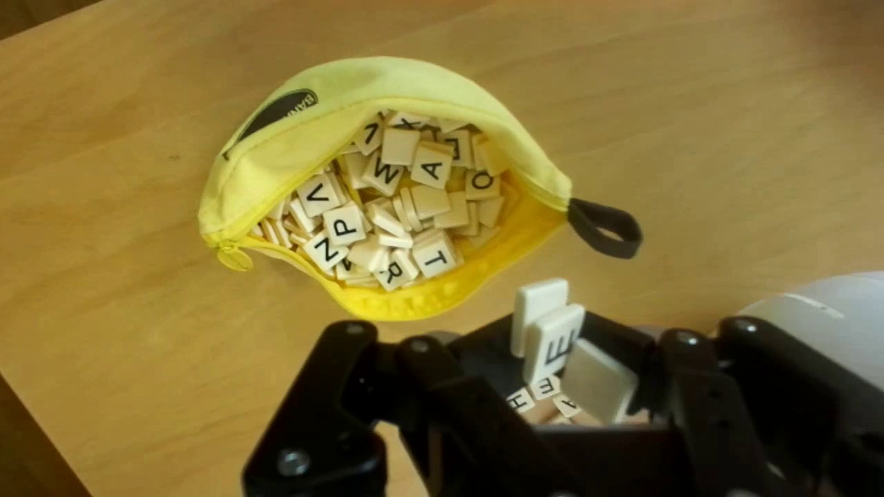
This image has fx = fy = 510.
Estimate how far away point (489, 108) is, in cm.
22.1
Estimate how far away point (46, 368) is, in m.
0.324
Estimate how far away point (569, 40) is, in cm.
25.9
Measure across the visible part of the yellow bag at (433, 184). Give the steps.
True size ≈ 13.3 cm
Edges: (382, 319), (473, 81)
Size in pixels = √((473 - 382)² + (319 - 81)²) = 255 px
